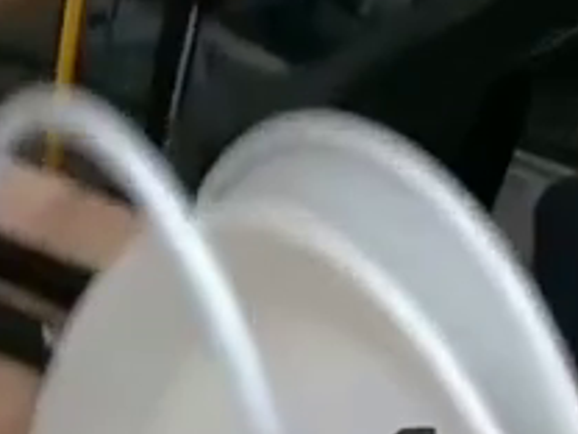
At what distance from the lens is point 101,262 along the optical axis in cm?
51.5

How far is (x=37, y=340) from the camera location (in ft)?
1.486

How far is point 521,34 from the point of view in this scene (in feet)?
1.270

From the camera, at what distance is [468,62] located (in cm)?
38.9

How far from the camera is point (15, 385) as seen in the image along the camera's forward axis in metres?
0.437
